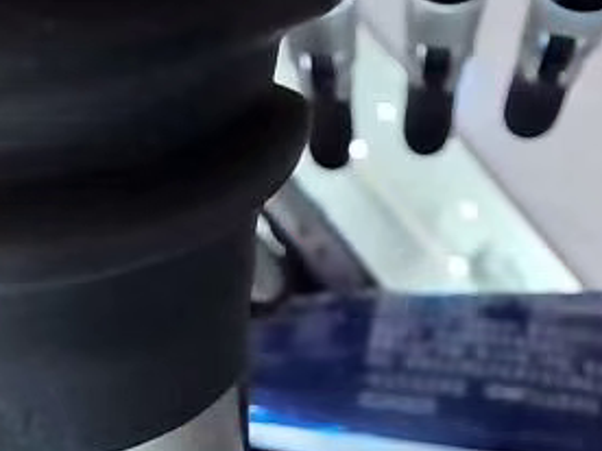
The distance from the camera to the spot at (92,364) is 7 cm.
The distance between the lens and the spot at (221,7) is 6 cm.
The nearer to the camera, of the spot at (262,441) and the spot at (20,401), is the spot at (20,401).
Given the spot at (269,397) and the spot at (596,229), the farther one from the lens is the spot at (596,229).
Straight-line distance, the spot at (92,364) to the spot at (221,7): 4 cm.
The Euclidean distance from the spot at (596,229) to the spot at (20,401) measures 68 cm.
The camera is separated from the spot at (241,301) by 8 cm.
